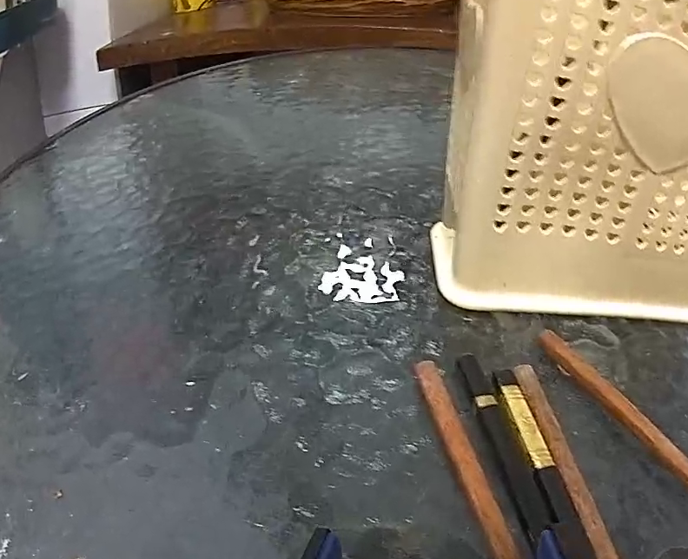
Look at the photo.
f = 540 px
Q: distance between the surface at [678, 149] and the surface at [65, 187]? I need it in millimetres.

337

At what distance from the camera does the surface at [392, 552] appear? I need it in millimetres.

128

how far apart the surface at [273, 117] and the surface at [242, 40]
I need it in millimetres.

427

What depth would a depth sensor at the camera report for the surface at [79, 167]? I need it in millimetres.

341

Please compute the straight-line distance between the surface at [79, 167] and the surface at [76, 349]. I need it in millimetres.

199

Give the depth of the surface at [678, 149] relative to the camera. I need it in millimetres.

153

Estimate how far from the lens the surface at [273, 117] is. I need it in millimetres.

385

